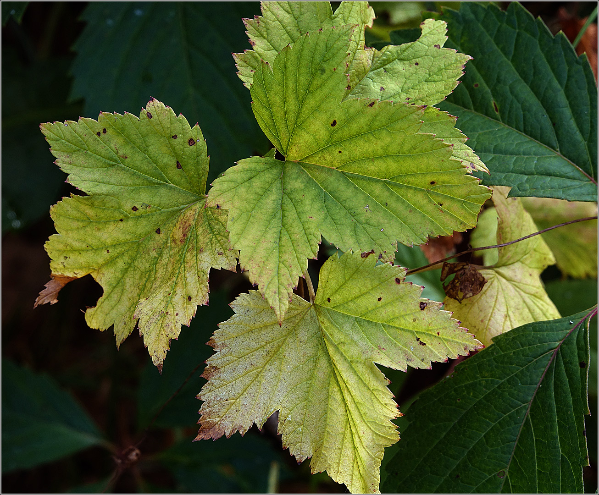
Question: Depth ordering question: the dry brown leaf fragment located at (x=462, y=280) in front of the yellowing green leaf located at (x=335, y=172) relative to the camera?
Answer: no

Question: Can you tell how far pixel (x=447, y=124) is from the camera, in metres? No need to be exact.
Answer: 0.14m

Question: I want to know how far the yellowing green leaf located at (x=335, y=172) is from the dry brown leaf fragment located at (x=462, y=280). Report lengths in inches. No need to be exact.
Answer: 2in

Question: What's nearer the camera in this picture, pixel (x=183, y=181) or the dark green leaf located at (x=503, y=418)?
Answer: pixel (x=183, y=181)

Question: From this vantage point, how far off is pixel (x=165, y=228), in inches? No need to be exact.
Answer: 6in

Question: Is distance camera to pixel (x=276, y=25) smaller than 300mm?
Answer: yes

